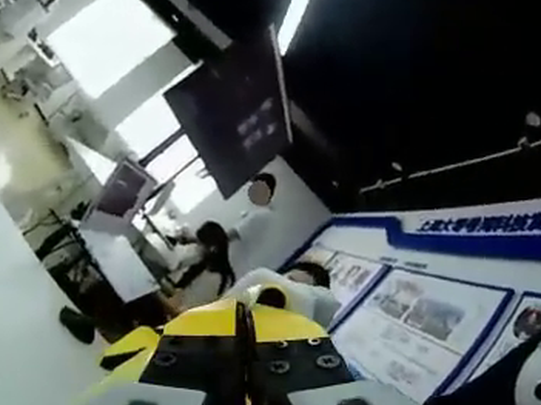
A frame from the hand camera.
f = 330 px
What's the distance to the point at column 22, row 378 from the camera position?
Approx. 1 foot
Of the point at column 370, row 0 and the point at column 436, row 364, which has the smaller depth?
The point at column 436, row 364
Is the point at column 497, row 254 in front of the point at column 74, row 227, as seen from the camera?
No
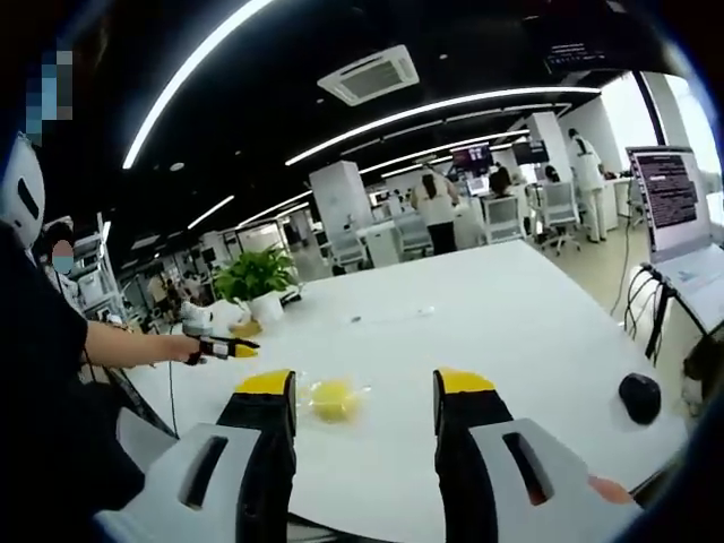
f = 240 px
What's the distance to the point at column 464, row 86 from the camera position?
Approx. 9 feet
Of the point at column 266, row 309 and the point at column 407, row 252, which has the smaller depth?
The point at column 266, row 309
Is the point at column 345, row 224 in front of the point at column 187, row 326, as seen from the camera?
No
